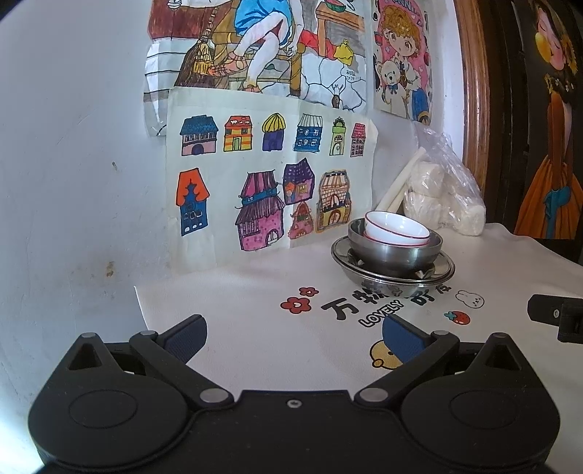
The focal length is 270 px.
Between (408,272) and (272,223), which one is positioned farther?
(272,223)

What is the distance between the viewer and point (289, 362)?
0.688ft

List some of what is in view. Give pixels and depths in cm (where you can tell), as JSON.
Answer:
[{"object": "steel bowl", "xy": [395, 252], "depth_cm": 29.3}, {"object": "steel plate", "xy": [392, 278], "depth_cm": 27.2}, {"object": "printed tablecloth", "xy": [255, 328], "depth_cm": 25.0}, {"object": "white red-rimmed bowl", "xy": [397, 228]}]

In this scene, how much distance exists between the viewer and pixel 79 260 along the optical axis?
25.1 centimetres

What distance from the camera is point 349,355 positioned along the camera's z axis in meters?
0.218

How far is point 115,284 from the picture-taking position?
28.8 centimetres

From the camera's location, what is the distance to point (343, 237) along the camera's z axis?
0.393 m

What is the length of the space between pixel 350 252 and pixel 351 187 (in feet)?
0.586

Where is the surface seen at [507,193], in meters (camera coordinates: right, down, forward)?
(0.750, -0.204, 0.723)

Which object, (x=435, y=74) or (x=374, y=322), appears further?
(x=435, y=74)

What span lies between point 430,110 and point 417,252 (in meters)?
0.520

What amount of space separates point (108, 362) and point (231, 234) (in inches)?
12.34

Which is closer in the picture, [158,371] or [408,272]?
[158,371]

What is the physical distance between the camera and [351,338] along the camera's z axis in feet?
0.780

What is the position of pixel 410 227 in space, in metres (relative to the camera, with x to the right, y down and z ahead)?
(0.161, -0.033, 0.352)

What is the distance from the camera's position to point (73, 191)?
0.226 m

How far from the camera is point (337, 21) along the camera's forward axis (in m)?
0.343

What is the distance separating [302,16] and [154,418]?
48.3 centimetres
